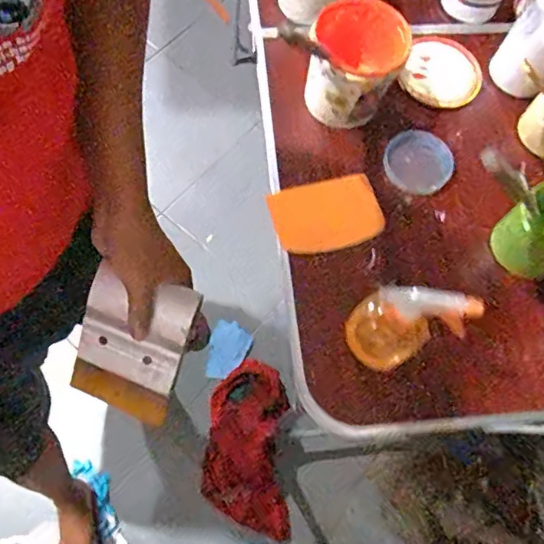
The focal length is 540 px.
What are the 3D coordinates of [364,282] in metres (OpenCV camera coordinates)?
(0.121, 0.014, 0.720)

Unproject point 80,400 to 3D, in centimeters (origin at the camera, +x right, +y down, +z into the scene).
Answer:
(-44.3, 29.7, 123.8)

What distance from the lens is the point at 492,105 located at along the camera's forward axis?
799mm

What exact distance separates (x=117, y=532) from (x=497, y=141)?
1.053m

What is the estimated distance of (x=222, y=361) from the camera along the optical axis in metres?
1.306

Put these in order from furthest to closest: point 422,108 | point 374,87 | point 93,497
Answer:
point 93,497
point 422,108
point 374,87

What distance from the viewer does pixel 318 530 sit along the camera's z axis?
1.216m

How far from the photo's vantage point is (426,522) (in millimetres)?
1242

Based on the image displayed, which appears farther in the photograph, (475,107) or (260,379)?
(260,379)

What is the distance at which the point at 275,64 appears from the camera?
0.809 meters

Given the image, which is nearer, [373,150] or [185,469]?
[373,150]

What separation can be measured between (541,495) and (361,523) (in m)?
0.379

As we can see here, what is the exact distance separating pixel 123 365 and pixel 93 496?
837mm

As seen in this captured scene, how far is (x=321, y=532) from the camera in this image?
121.8cm

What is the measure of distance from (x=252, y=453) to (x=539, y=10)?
997 millimetres

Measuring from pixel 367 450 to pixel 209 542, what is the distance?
1.349 feet

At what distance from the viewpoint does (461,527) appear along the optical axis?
4.034 feet

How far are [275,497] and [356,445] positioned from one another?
0.219 meters

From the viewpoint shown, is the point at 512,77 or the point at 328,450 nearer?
the point at 512,77

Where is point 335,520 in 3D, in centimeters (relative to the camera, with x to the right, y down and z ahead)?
(14.1, 55.7, 125.0)

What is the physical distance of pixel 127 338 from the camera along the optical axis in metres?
0.479

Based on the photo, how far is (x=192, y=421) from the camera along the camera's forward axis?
1.262 meters

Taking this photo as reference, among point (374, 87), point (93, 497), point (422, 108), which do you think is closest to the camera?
point (374, 87)
